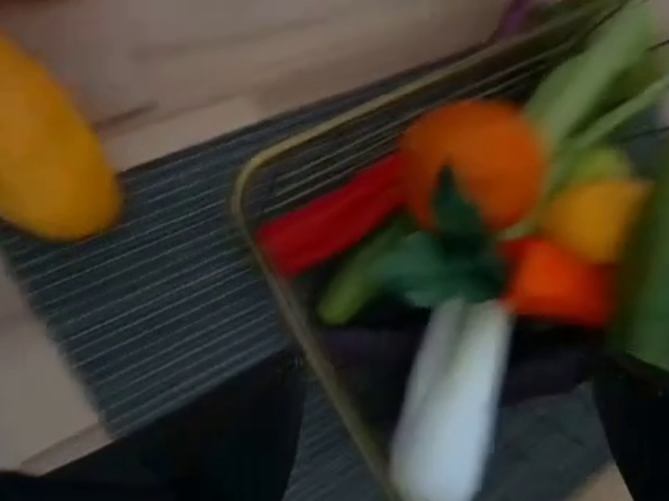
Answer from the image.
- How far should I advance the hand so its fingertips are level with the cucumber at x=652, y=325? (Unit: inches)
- approx. 6.2 inches
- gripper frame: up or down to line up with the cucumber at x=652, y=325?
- down
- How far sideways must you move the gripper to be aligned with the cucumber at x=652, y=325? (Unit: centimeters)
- right 12.0 centimeters
